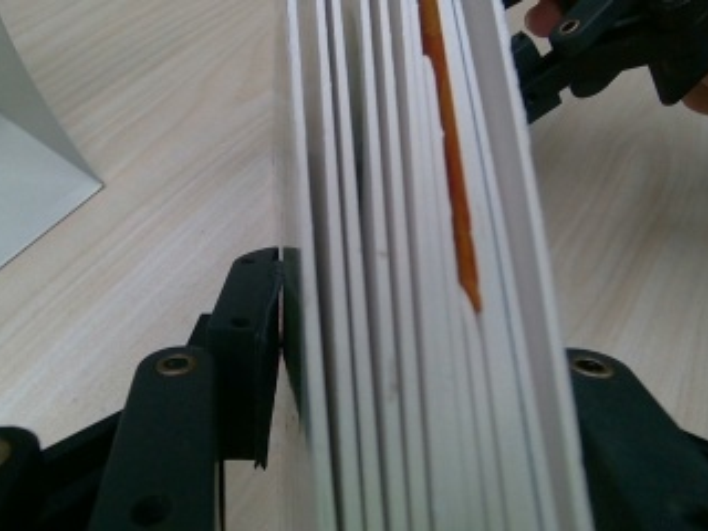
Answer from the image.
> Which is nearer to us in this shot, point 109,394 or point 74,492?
point 74,492
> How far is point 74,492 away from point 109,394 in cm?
10.9 cm
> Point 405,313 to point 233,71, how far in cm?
22.8 cm
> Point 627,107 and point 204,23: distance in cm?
24.3 cm
